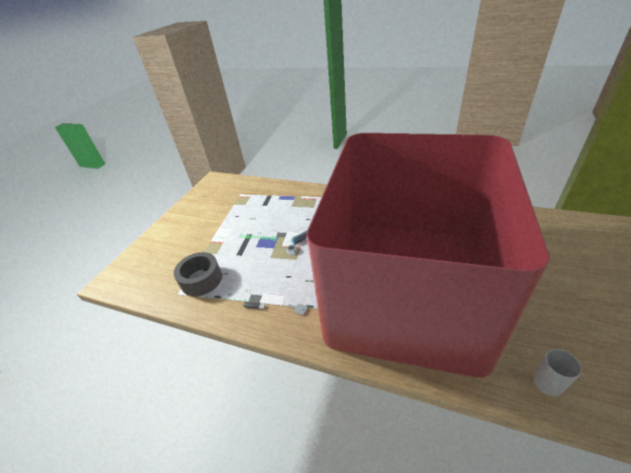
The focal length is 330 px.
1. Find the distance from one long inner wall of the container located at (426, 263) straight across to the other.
around 32.1 cm
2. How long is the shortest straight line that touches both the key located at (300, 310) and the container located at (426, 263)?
around 4.7 cm
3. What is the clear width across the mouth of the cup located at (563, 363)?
around 4.6 cm
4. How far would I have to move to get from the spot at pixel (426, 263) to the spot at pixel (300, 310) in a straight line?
around 36.5 cm
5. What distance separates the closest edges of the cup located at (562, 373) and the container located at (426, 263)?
around 6.0 cm
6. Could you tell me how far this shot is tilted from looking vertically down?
around 49°
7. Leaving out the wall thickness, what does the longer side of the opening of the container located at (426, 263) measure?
around 38.2 cm
